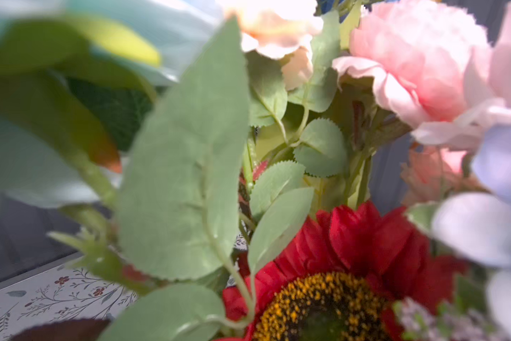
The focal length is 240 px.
Is the large green leaf at 154,334 located at the right of the gripper, in this picture? Answer yes or no.
No
